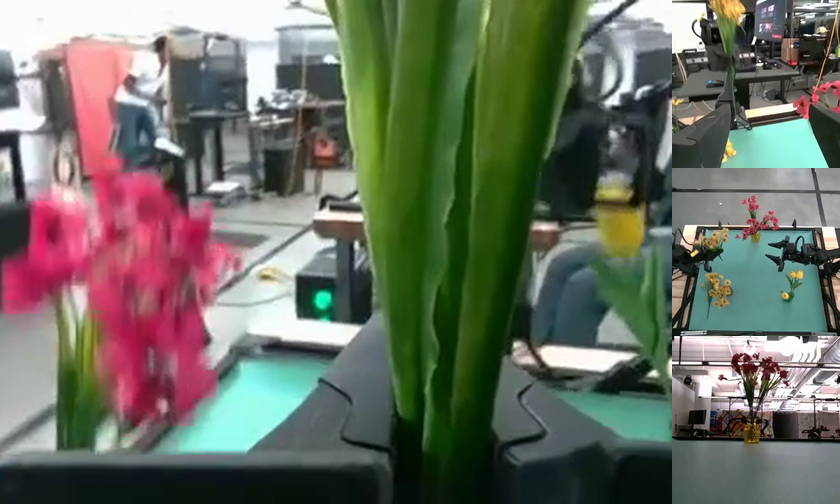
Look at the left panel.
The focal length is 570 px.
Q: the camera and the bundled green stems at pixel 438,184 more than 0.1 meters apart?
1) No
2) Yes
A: 1)
